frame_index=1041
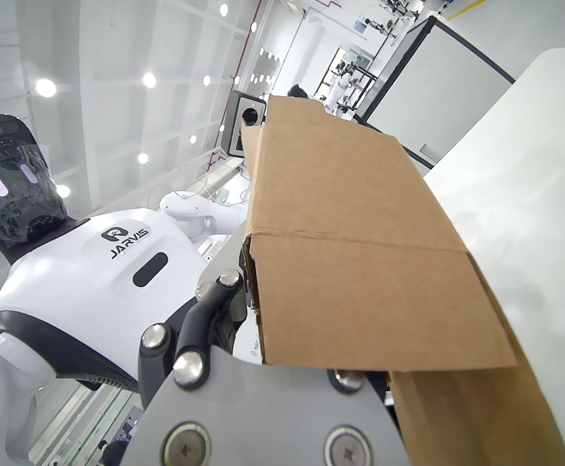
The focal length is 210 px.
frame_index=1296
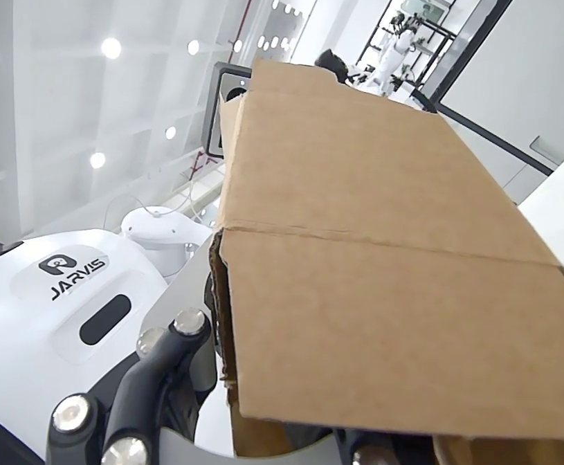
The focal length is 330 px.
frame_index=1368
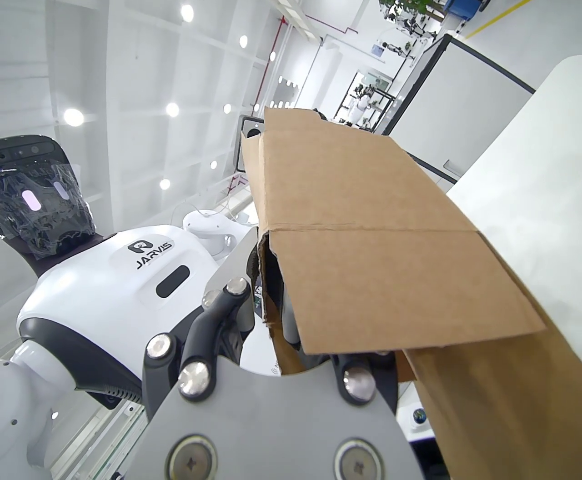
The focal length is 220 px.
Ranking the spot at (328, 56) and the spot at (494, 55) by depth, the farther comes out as the spot at (328, 56).
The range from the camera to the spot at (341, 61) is 18 ft.
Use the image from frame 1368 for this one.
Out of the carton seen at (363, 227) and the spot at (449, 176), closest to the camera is the carton seen at (363, 227).
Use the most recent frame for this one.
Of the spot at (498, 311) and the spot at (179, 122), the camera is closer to the spot at (498, 311).
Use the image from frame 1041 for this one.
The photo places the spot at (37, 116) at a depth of 8 ft.
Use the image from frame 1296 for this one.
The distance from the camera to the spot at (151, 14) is 14 ft.
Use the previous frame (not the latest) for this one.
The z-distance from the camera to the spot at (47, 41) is 11 ft.
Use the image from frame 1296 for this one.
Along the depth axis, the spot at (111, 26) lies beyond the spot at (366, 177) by 12 ft.
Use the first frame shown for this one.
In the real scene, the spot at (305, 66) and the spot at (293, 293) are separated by 25 ft, point to point.
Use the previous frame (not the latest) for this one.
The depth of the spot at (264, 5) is 20 ft.
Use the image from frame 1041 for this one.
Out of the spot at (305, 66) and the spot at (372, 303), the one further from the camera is the spot at (305, 66).
